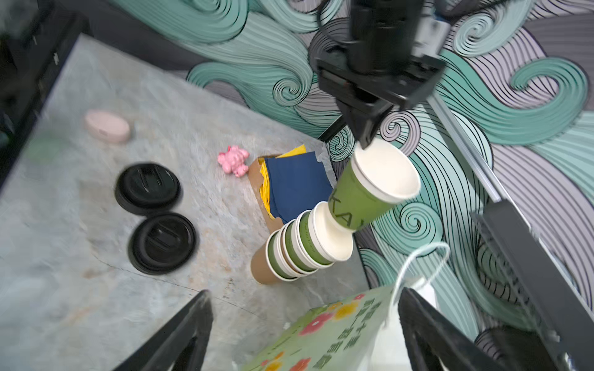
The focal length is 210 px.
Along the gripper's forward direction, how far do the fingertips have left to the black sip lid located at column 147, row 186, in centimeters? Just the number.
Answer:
24.1
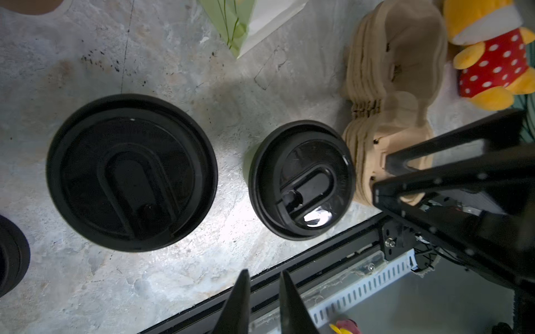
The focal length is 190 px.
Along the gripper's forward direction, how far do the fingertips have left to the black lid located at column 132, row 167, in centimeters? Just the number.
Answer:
2.9
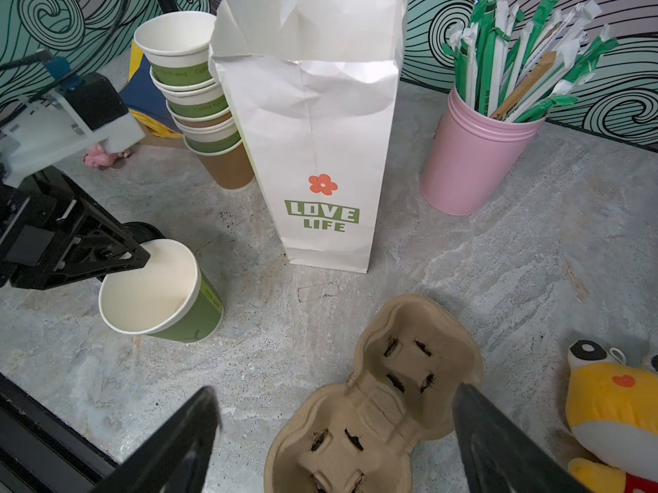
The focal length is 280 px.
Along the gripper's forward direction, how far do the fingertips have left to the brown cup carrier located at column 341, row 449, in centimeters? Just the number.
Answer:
8.8
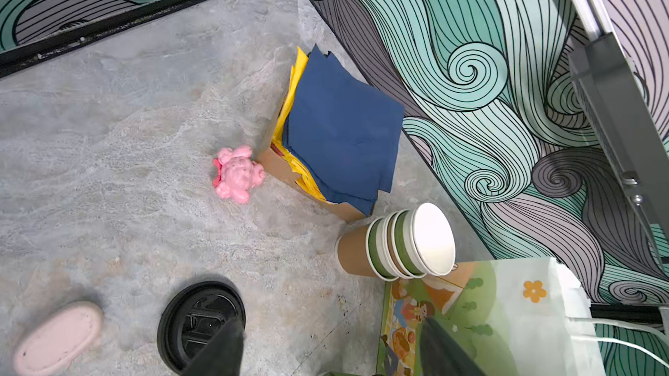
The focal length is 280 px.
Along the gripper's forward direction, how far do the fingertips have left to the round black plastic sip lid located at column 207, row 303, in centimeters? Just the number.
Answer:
15.2
